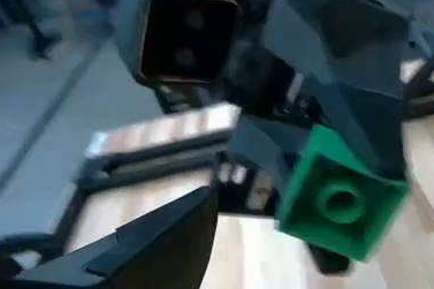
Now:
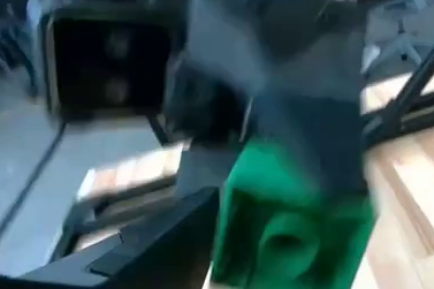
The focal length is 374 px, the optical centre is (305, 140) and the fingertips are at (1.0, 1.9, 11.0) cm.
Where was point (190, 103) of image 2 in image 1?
[250, 79]
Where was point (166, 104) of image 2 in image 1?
[225, 77]
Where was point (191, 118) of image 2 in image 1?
[245, 93]
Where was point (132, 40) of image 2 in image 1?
[206, 14]
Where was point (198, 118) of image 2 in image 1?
[250, 93]
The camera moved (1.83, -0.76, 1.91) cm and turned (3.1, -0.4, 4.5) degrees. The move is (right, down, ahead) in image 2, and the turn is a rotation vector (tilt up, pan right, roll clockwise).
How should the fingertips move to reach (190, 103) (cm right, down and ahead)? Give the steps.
In image 1: (250, 79)
Lens distortion: small
Without the rotation = (250, 79) rotated by (-3.1, 0.4, -4.5) degrees = (249, 104)
Disparity in x = 249 − 190 = 59 px
Pixels from centre = 249 − 305 = -56 px
Depth = (focal length × move right − pixels from centre × move ahead) ÷ disparity = (374 × 1.83 − (-56) × 1.91) ÷ 59 = (684.42 − (-106.96)) ÷ 59 = 791.38 ÷ 59 = 13.4 cm
Right of the camera = (x − centre x) × depth ÷ focal length = (190 − 305) × 13.4 ÷ 374 = -4.1 cm
Down from the camera = (y − centre y) × depth ÷ focal length = (103 − 140) × 13.4 ÷ 374 = -1.3 cm
Offset = (right, down, depth) − fingertips = (-4.1, -1.3, 13.4) − (1.0, 1.9, 11.0) = (-5.1, -3.2, 2.4) cm
Between the fingers? no
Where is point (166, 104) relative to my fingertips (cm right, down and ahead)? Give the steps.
In image 1: (225, 77)
Lens distortion: small
Without the rotation = (225, 77) rotated by (-3.1, 0.4, -4.5) degrees = (224, 104)
Disparity in x = 224 − 166 = 58 px
Pixels from centre = 224 − 305 = -81 px
Depth = (focal length × move right − pixels from centre × move ahead) ÷ disparity = (374 × 1.83 − (-81) × 1.91) ÷ 58 = (684.42 − (-154.71)) ÷ 58 = 839.13 ÷ 58 = 14.5 cm
Right of the camera = (x − centre x) × depth ÷ focal length = (166 − 305) × 14.5 ÷ 374 = -5.4 cm
Down from the camera = (y − centre y) × depth ÷ focal length = (104 − 140) × 14.5 ÷ 374 = -1.4 cm
Offset = (right, down, depth) − fingertips = (-5.4, -1.4, 14.5) − (1.0, 1.9, 11.0) = (-6.4, -3.3, 3.5) cm
Between the fingers? no
